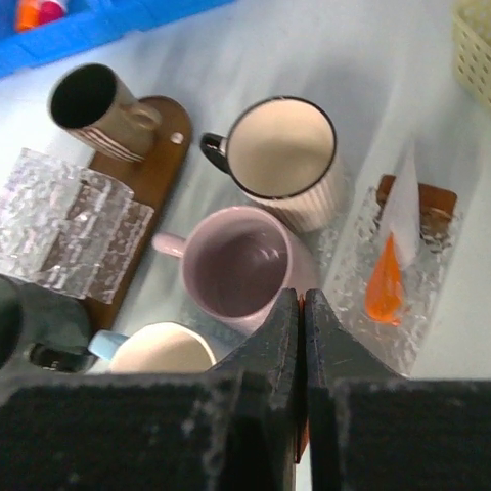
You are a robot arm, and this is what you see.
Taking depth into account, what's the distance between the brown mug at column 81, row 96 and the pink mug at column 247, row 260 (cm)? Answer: around 21.2 cm
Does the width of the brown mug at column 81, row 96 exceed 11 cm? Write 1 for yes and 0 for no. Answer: 0
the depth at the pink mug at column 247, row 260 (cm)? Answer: around 40.5 cm
